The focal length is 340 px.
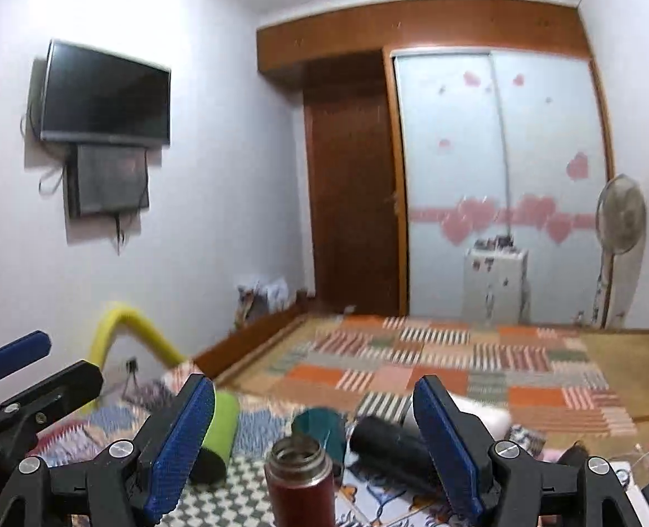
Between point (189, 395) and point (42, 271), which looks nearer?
point (189, 395)

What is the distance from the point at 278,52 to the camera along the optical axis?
2.336 metres

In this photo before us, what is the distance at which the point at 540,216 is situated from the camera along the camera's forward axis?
1917mm

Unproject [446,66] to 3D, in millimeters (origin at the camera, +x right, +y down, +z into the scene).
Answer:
(844, -1370, 1976)

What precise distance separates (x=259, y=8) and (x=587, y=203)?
2748 mm

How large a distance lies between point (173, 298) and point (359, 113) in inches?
86.68

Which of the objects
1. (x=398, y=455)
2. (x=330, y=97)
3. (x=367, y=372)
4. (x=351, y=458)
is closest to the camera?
(x=398, y=455)

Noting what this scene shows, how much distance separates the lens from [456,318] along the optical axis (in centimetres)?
222.3

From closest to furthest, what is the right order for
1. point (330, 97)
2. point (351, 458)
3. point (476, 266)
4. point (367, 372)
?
point (351, 458) < point (367, 372) < point (476, 266) < point (330, 97)

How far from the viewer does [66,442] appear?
43.9 cm

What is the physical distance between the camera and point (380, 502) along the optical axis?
1.044 feet

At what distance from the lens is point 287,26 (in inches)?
89.34

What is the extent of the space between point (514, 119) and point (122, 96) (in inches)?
88.25

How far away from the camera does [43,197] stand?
958 mm

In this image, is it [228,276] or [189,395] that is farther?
[228,276]

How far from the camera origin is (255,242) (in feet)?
7.995

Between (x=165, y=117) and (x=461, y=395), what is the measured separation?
67.63 inches

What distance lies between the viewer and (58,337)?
1011 mm

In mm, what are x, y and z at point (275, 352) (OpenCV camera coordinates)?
(-185, 334, 1249)

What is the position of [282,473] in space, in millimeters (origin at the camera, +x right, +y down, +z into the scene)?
(-33, 169, 238)

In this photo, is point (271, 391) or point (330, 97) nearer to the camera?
point (271, 391)

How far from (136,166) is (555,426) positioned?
5.844 ft

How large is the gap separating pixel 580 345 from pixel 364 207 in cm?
216.7
